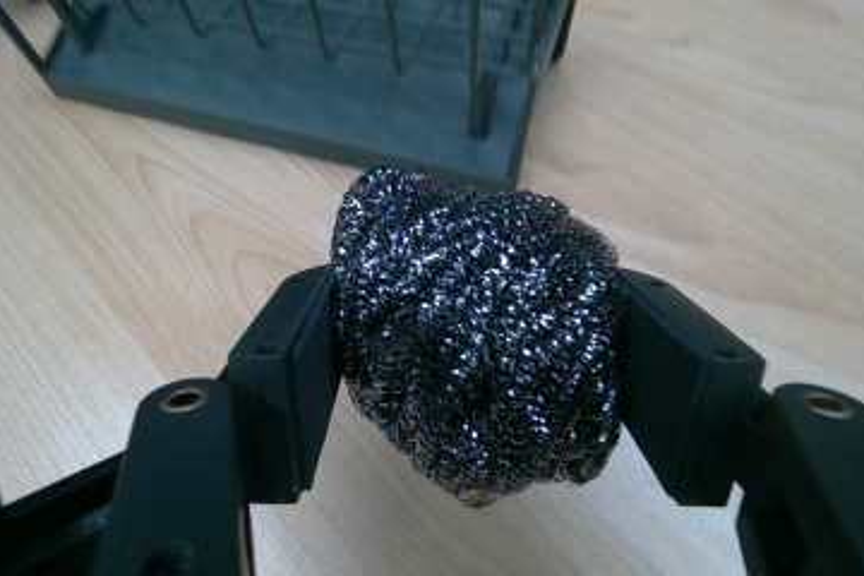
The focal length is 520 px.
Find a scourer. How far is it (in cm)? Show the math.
Position in the image: (481, 306)
Endpoints: (469, 505), (480, 193)
Size in pixels = √((480 - 469)² + (505 - 193)²) = 312 px
Real size ≈ 5.5 cm
Distance from the camera = focal length × real size / size in pixels = 520 × 5.5 / 312 = 9.2 cm
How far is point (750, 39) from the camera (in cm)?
24.9
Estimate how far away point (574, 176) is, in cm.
21.1
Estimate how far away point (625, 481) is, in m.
0.155
